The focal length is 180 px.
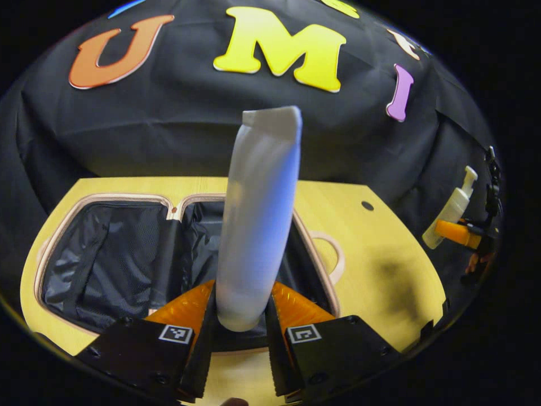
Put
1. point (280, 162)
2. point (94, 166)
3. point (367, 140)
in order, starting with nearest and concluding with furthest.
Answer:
point (280, 162), point (94, 166), point (367, 140)

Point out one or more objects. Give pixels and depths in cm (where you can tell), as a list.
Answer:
- open suitcase [110, 259]: 17.1 cm
- tall white tube [259, 214]: 7.8 cm
- wooden table [391, 270]
- suitcase handle [329, 256]: 35.4 cm
- pump bottle [449, 208]

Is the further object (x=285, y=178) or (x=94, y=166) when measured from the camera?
(x=94, y=166)

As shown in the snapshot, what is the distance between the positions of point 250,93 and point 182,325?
47.2cm

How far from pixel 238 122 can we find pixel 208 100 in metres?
0.10

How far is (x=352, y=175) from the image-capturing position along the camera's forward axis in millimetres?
634

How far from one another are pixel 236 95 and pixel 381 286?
0.60 m

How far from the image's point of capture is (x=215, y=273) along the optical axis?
9.85 inches

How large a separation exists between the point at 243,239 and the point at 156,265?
6.98 inches

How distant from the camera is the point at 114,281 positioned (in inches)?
5.84

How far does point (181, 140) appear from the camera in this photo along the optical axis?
1.275 ft

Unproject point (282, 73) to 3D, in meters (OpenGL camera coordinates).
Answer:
(0.046, 0.360, -0.331)

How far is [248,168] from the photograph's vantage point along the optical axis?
0.08 meters

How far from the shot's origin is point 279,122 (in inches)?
2.69

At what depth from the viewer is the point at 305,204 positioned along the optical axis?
48.7cm

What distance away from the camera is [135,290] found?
155 millimetres

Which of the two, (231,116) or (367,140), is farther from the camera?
(367,140)

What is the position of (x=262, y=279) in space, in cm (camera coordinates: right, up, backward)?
(-0.3, -4.8, -9.0)
